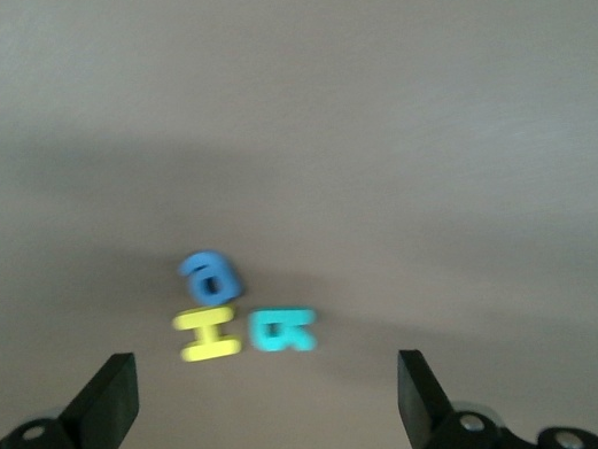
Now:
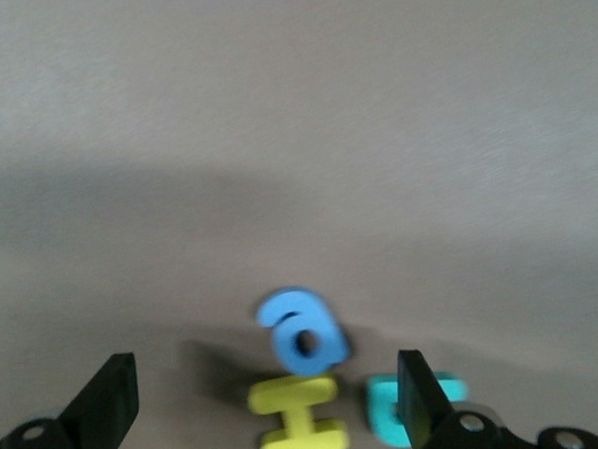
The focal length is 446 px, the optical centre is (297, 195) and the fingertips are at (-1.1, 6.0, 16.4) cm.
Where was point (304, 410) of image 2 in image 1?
[211, 327]
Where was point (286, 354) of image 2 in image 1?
[196, 292]
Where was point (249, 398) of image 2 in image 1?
[174, 319]
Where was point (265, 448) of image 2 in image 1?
[184, 350]
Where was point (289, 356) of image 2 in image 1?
[199, 294]
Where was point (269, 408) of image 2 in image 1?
[187, 326]
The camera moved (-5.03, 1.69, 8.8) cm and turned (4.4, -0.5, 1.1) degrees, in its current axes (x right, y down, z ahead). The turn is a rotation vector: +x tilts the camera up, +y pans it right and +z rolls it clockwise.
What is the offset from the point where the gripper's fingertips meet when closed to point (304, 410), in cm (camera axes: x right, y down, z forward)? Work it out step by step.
Match in image 1: (211, 327)
Lens distortion: small
Corrected for the turn = (211, 327) rotated by (-4.4, 0.5, -1.1) degrees = (216, 367)
Parallax in x = 216 − 304 = -88 px
Pixels from centre = 216 − 297 = -81 px
Depth = (focal length × move right − pixels from centre × move ahead) / parallax = (446 × (-5.03) − (-81) × 8.8) / (-88) = (-2243.38 − (-712.8)) / (-88) = -1530.58 / (-88) = 17.4 cm
Right of the camera = (x − centre x) × depth / focal length = (304 − 297) × 17.4 / 446 = 0.3 cm
Down from the camera = (y − centre y) × depth / focal length = (410 − 195) × 17.4 / 446 = 8.4 cm
Offset = (right, down, depth) − fingertips = (0.3, 8.4, 17.4) − (-1.1, 6.0, 16.4) = (1.4, 2.4, 1.0) cm
Would closing now pinch that exact spot? no
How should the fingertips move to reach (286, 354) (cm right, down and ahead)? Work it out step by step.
Match in image 1: (196, 292)
Lens distortion: small
Corrected for the turn = (196, 292) rotated by (-4.4, 0.5, -1.1) degrees = (200, 330)
Parallax in x = 200 − 286 = -86 px
Pixels from centre = 200 − 297 = -97 px
Depth = (focal length × move right − pixels from centre × move ahead) / parallax = (446 × (-5.03) − (-97) × 8.8) / (-86) = (-2243.38 − (-853.6)) / (-86) = -1389.78 / (-86) = 16.2 cm
Right of the camera = (x − centre x) × depth / focal length = (286 − 297) × 16.2 / 446 = -0.4 cm
Down from the camera = (y − centre y) × depth / focal length = (354 − 195) × 16.2 / 446 = 5.8 cm
Offset = (right, down, depth) − fingertips = (-0.4, 5.8, 16.2) − (-1.1, 6.0, 16.4) = (0.7, -0.2, -0.2) cm
Would closing now pinch that exact spot? yes
